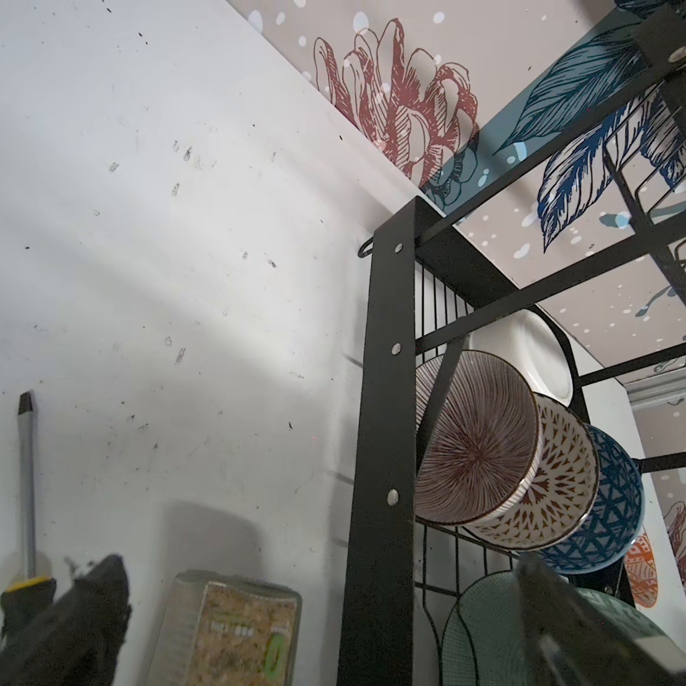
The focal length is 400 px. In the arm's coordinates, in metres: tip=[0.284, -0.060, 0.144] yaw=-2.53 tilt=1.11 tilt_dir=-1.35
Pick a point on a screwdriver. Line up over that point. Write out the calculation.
Screwdriver: pixel (27, 477)
Spot straight below the gripper: (139, 579)
Gap right in the image ≈ -0.056 m
Gap up in the image ≈ 0.037 m
Image right, in the arm's axes = (cos(yaw), sin(yaw)) = (cos(-2.53), sin(-2.53)) = (-0.819, -0.574)
Image up, in the arm's axes = (-sin(yaw), cos(yaw)) = (0.574, -0.819)
Move = gap right · image right + gap up · image up = -0.056 · (-0.819, -0.574) + 0.037 · (0.574, -0.819) = (0.067, 0.002) m
New position = tip + move = (0.284, -0.060) + (0.067, 0.002) = (0.351, -0.058) m
Length of the move = √(0.067² + 0.002²) = 0.067 m
Lined up to begin with (within 0.02 m)? 0.067 ≥ 0.02, so no
